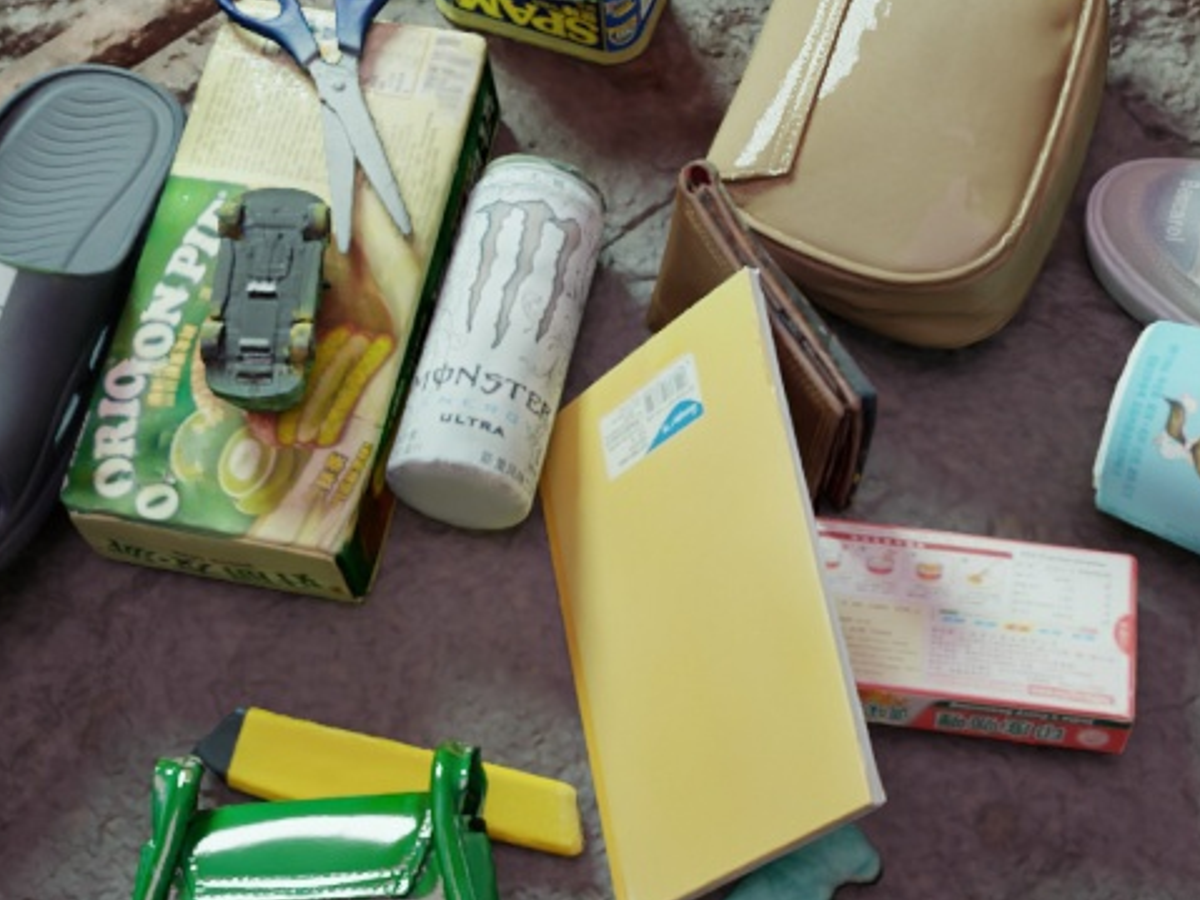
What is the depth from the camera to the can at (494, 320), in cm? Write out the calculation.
Edge pixels: (555, 161), (447, 526)
Physical size parallel to the image plane ≈ 15.2 cm
Apparent size = sqrt((555 - 447)^2 + (526 - 161)^2) = 381 px
Focal length ≈ 2300 px
Depth = focal length * physical size / apparent size = 2300 * 15.2 / 381 = 91.8 cm
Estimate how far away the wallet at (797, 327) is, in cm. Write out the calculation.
Edge pixels: (668, 226), (860, 484)
Physical size parallel to the image plane ≈ 12.6 cm
Apparent size = sqrt((860 - 668)^2 + (484 - 226)^2) = 322 px
Depth = focal length * physical size / apparent size = 2300 * 12.6 / 322 = 90.0 cm
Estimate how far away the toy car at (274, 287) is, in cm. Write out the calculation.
Edge pixels: (284, 188), (249, 412)
Physical size parallel to the image plane ≈ 8.6 cm
Apparent size = sqrt((284 - 249)^2 + (412 - 188)^2) = 227 px
Depth = focal length * physical size / apparent size = 2300 * 8.6 / 227 = 87.1 cm
